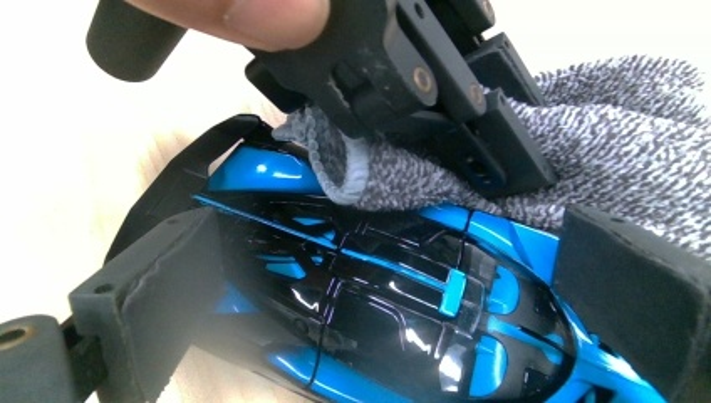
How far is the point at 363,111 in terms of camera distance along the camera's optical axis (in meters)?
0.07

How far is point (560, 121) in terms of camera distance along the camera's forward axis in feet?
0.34

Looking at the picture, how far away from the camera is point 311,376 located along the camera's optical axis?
0.09 m

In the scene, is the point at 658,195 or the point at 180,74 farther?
the point at 180,74

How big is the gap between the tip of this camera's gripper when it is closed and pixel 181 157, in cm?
6.6

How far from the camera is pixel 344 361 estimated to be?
0.285 ft

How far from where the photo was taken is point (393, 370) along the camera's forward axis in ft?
0.27

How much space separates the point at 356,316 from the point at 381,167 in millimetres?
35

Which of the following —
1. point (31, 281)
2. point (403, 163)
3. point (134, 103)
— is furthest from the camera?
point (134, 103)

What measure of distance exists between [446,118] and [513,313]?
0.05 meters

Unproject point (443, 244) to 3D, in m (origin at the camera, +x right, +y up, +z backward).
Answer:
(0.023, -0.011, -0.094)

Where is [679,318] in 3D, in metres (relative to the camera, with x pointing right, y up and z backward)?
(0.054, -0.019, -0.060)

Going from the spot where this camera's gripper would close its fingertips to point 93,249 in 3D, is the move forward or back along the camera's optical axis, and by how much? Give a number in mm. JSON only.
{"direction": "forward", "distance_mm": 22}

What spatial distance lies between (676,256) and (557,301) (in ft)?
0.11

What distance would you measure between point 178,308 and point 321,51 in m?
0.06

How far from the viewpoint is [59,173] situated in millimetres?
154

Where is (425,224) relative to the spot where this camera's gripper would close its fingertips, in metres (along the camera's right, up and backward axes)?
(0.010, 0.000, 0.013)

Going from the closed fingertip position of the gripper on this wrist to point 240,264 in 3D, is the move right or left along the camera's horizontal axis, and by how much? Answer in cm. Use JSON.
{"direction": "left", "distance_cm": 4.0}

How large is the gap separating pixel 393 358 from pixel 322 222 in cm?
3.9

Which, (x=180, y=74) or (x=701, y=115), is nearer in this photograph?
(x=701, y=115)

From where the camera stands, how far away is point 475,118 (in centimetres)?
8.3

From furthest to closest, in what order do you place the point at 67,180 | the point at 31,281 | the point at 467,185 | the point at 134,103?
the point at 134,103 → the point at 67,180 → the point at 31,281 → the point at 467,185

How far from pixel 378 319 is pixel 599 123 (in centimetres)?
8.2

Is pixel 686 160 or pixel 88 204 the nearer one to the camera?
pixel 686 160

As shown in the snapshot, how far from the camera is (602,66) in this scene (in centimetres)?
11.9

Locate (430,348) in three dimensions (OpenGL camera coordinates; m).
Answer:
(0.017, -0.034, -0.083)

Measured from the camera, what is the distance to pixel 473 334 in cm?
8.6
